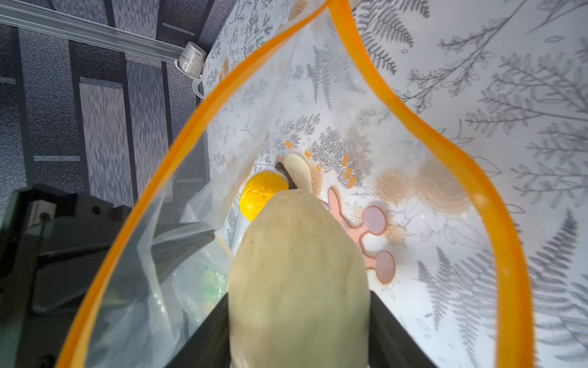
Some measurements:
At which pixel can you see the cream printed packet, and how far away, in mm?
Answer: no cream printed packet in this image
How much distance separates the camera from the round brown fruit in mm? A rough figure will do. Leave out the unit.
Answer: round brown fruit not visible
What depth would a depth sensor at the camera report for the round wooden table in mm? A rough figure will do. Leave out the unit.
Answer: not visible
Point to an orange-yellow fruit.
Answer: (261, 194)
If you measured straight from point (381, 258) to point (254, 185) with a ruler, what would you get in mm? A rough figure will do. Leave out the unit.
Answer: 159
